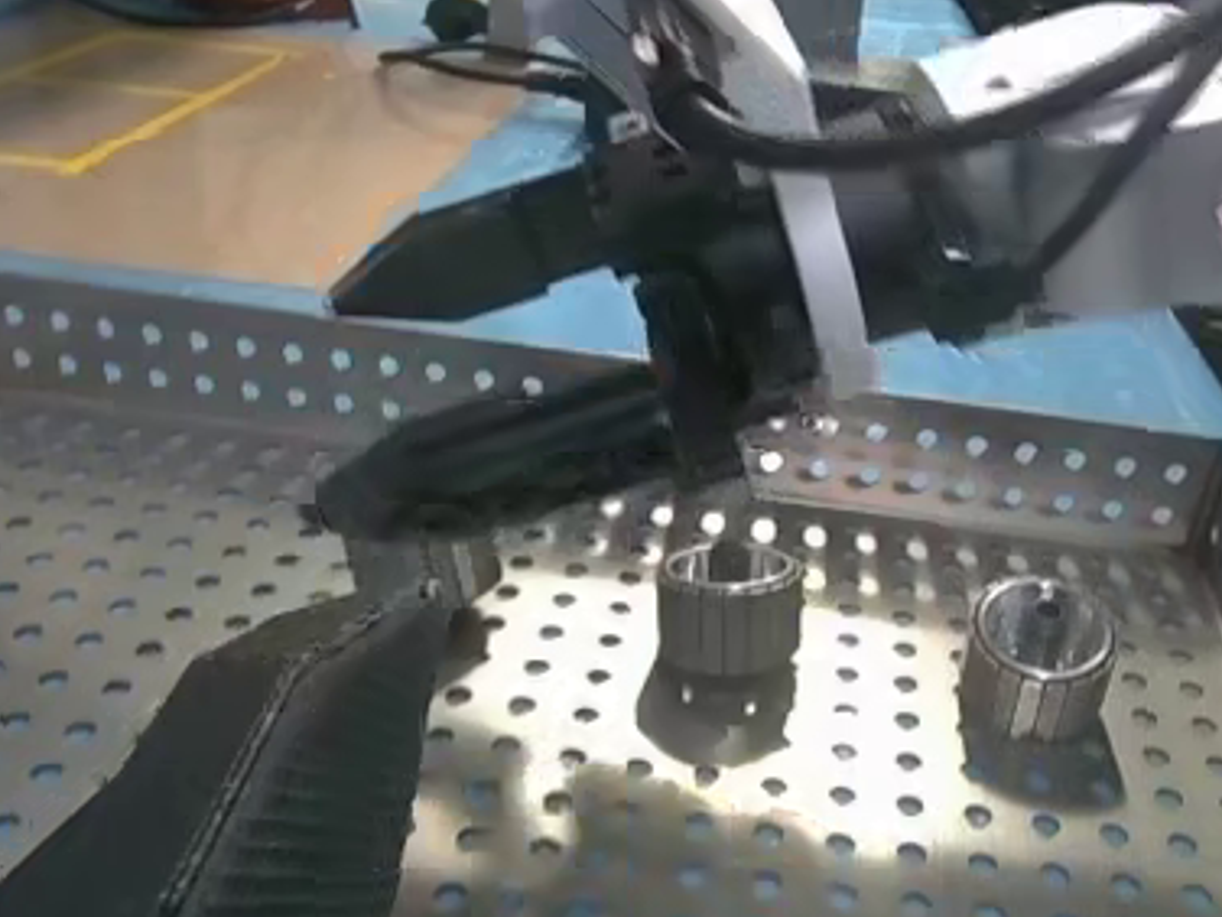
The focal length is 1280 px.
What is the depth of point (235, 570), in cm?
32.8
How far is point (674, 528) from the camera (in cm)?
36.3
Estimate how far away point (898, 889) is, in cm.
25.1
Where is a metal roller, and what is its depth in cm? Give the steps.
Position in the image: (1038, 664)
Edge pixels: (1026, 738), (1052, 581)
Size in pixels = √((1052 - 1026)² + (738 - 581)²) = 159 px
Real size ≈ 3.8 cm
Depth = focal length × real size / size in pixels = 1280 × 3.8 / 159 = 30.6 cm
